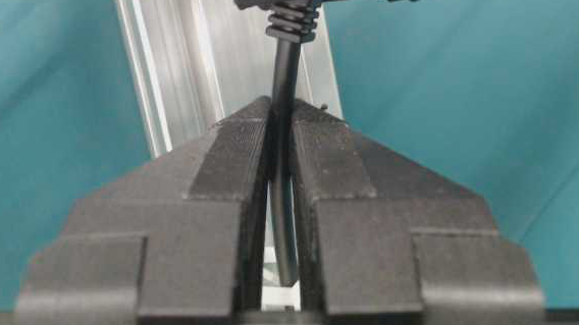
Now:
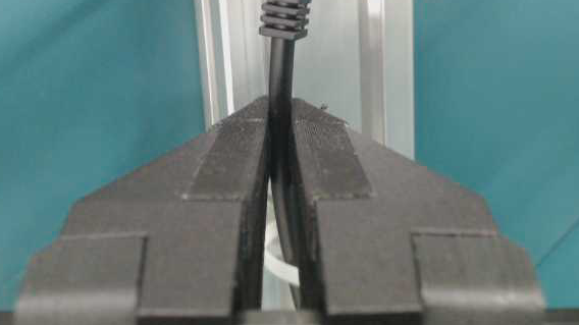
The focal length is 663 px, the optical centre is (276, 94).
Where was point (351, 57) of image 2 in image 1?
hidden
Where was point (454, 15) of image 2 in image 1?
[371, 44]
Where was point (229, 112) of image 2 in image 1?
hidden
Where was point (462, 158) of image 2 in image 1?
hidden
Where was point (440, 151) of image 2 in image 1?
hidden
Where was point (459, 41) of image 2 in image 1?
[380, 66]
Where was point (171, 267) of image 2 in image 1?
on the gripper
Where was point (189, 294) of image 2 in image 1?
on the gripper
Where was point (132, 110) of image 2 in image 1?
[84, 171]
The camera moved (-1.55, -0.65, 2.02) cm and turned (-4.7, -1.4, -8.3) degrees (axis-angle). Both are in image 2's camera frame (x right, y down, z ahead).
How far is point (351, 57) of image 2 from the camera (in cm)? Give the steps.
In image 1: hidden, so can't triangulate
Depth ≈ 20.2 cm
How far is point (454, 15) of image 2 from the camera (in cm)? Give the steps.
In image 1: (371, 44)
Lens distortion: small
Corrected for the turn = (371, 44) rotated by (4.7, 1.4, 8.3) degrees = (399, 4)
Shift in x = 399 − 454 = -55 px
Pixels from centre = 399 − 276 = 123 px
Depth = (focal length × move right − pixels from centre × move ahead) / shift = (663 × (-1.55) − 123 × 2.02) / (-55) = (-1027.65 − 248.46) / (-55) = -1276.11 / (-55) = 23.2 cm
